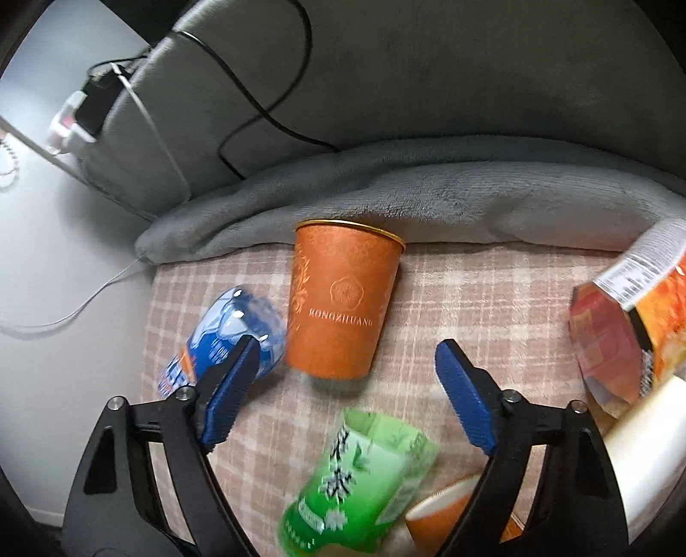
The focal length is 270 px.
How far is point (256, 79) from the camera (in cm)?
12.2
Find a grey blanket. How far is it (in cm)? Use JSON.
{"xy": [479, 188], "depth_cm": 13.8}
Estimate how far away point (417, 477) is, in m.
0.10
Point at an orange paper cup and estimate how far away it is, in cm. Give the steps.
Location: (344, 264)
Endpoints: (336, 379), (351, 222)
Apparent size = √((351 − 336)² + (379 − 222)²) = 158 px
True size ≈ 8.5 cm
Depth = focal length × true size / apparent size = 270 × 8.5 / 158 = 14.5 cm
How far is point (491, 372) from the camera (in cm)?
14.1
